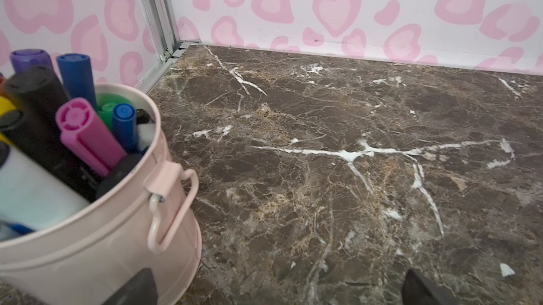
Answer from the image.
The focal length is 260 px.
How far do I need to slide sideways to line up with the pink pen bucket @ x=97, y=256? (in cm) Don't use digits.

Eight centimetres left.

